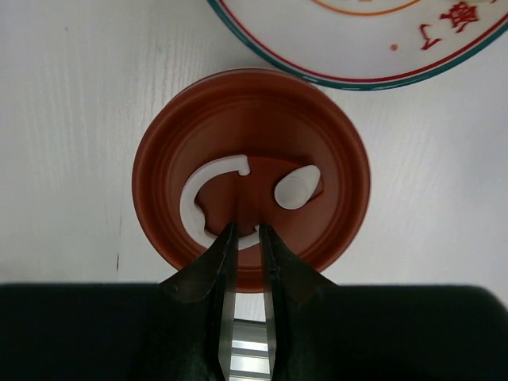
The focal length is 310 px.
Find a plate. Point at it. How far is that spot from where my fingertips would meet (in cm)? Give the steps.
Where the fingertips would meet: pixel (251, 233), depth ≈ 14.9 cm
Plate: pixel (341, 44), depth ≈ 16.8 cm
Forward = object depth − fingertip depth = 16.8 − 14.9 = 1.9 cm
Right of the fingertips ≈ 4.9 cm
Down from the fingertips ≈ -10.1 cm
Straight-line distance = √(forward² + right² + down²) = √(1.9² + 4.9² + (-10.1)²) = 11.4 cm
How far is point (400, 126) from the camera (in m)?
0.198
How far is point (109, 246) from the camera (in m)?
0.227
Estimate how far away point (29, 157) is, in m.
0.199
